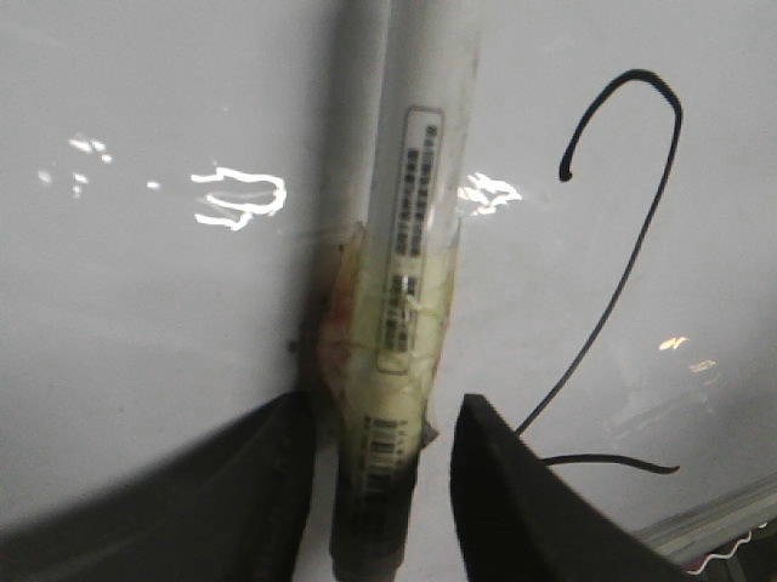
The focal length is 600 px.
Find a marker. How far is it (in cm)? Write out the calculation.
Location: (403, 290)
Opposite edges: (355, 282), (451, 297)
Size in the image = sqrt((451 - 355)**2 + (297 - 282)**2) = 97 px
Physical size ~ 1.6 cm
Distance from the camera = focal length * physical size / size in the image = 600 * 1.6 / 97 = 9.9 cm
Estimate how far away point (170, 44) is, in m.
0.09
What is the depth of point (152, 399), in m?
0.10
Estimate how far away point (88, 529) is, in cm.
10.5
